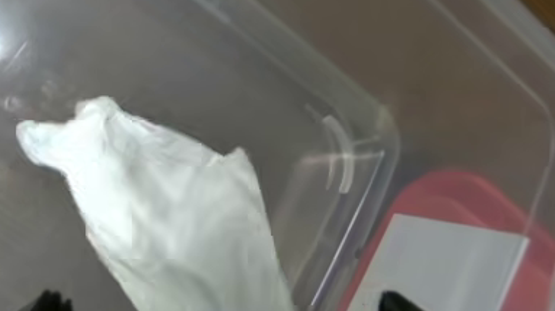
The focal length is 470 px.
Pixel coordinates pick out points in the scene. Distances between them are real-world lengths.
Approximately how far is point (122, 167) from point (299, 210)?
0.091 metres

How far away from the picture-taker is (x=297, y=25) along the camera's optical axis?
0.728 ft

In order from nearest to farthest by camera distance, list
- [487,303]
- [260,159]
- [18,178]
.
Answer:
[487,303] → [18,178] → [260,159]

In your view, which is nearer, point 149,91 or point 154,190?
point 154,190

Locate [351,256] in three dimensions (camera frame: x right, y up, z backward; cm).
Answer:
(3.3, -4.7, -22.2)

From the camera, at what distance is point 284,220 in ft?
0.733

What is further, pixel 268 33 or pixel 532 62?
pixel 268 33

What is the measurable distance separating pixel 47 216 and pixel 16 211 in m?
0.011

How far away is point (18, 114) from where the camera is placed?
176 millimetres

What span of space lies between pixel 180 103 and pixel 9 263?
9.5cm

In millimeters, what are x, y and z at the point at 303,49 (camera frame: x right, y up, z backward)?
(12, 51, -228)

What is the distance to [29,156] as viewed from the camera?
17.6 centimetres

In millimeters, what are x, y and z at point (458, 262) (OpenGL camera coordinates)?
(60, -36, -165)

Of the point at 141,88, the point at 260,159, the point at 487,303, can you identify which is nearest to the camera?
the point at 487,303

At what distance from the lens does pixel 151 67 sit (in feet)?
0.658

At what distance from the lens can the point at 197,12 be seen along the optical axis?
211 millimetres

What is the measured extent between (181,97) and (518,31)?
0.128 m

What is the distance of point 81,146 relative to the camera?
0.171m

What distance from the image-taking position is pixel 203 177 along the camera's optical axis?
0.185 meters

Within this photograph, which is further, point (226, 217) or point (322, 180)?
point (322, 180)

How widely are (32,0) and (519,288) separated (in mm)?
202

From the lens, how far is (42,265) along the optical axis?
0.176m

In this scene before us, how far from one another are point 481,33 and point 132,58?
5.24 inches
